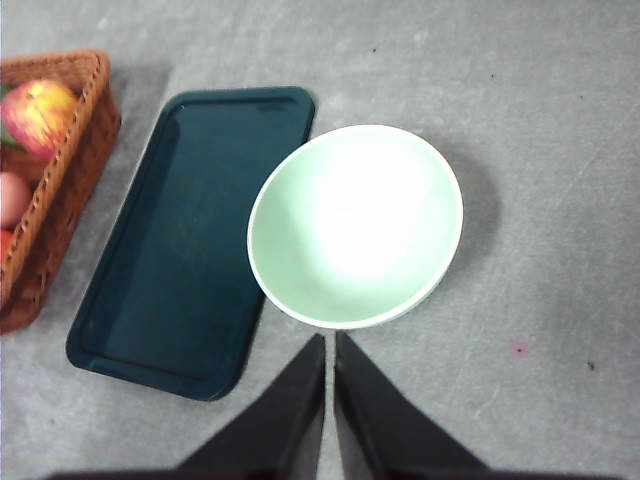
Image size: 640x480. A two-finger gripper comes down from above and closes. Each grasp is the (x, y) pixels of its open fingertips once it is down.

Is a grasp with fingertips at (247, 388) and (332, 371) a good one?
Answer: No

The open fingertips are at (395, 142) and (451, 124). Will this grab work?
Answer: No

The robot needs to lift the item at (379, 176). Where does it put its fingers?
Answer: [[242, 284], [317, 264]]

